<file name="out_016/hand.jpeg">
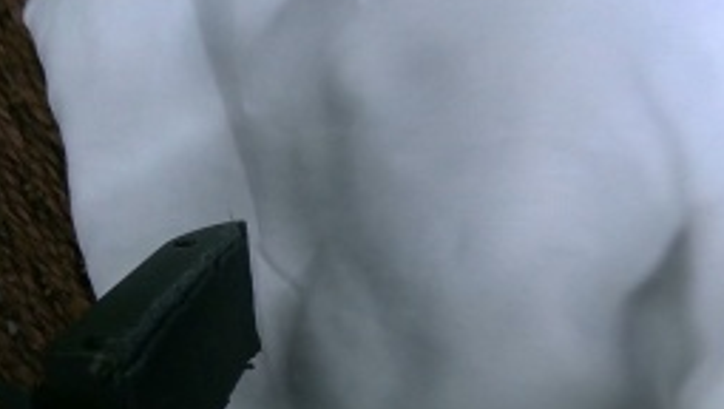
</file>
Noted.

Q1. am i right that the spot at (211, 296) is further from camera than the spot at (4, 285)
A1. No.

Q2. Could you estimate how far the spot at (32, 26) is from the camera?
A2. Around 18.8 cm.

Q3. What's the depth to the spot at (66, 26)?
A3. Somewhere near 18.3 cm.

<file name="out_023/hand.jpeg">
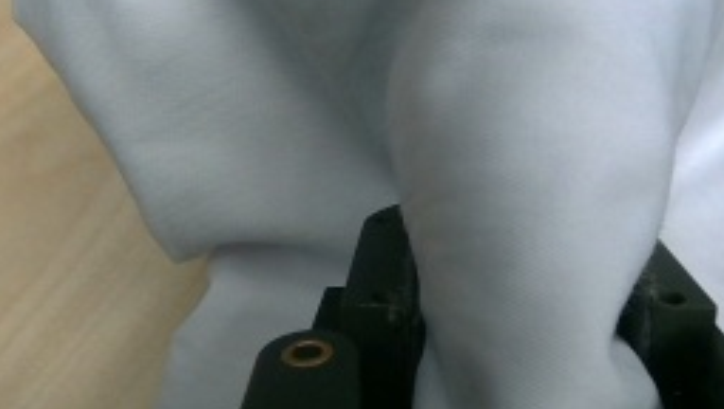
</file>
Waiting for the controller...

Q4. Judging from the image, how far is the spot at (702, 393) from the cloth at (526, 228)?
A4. They're about 3.0 cm apart.

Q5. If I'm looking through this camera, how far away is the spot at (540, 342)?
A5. Looks like 6.5 cm.

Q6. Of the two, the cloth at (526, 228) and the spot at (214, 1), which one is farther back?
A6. The spot at (214, 1) is the more distant one.

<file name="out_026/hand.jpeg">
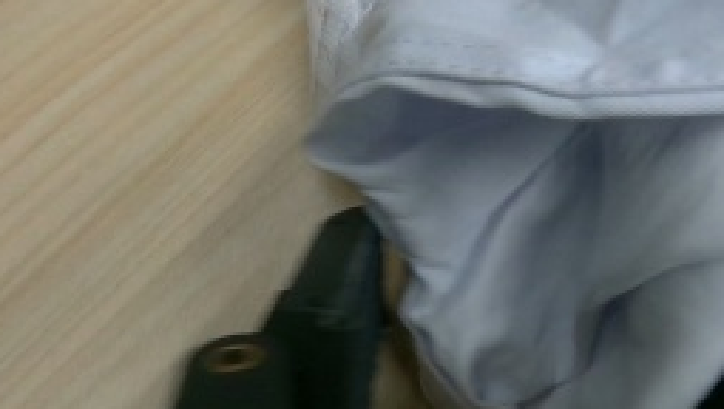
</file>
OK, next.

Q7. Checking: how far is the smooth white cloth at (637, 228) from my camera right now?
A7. That's 6.9 cm.

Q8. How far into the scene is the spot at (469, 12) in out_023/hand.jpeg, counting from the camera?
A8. It's about 7.0 cm away.

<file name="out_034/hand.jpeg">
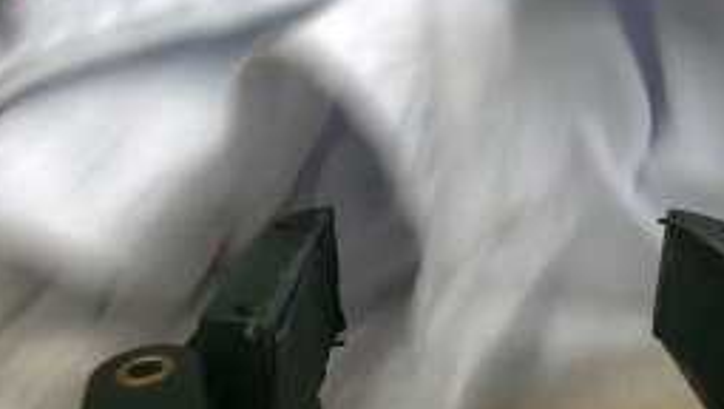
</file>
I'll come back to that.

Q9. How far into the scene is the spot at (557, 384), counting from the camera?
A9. Maybe 16.1 cm.

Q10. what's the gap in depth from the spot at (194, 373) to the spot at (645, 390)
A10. The spot at (645, 390) is 9.4 cm farther back.

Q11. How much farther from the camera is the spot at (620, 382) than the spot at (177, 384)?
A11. My estimate is 9.6 cm.

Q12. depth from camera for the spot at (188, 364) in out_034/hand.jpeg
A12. Close to 6.7 cm.

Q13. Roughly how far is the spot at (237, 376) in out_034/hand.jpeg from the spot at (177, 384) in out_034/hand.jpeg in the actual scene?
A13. 0.6 cm or so.

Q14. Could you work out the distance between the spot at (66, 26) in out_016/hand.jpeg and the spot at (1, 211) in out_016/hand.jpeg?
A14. 5.4 cm

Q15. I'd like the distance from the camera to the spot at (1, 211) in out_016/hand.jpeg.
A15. Close to 18.4 cm.

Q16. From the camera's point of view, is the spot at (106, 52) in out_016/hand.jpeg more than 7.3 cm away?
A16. Yes.

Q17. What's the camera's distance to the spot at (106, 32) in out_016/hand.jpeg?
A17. The spot at (106, 32) in out_016/hand.jpeg sits about 18.0 cm away.

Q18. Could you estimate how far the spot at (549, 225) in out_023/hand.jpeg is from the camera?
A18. That's 6.4 cm.

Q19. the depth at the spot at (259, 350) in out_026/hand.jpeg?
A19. Close to 6.9 cm.

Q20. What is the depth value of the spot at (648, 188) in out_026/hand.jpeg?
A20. Approximately 6.8 cm.

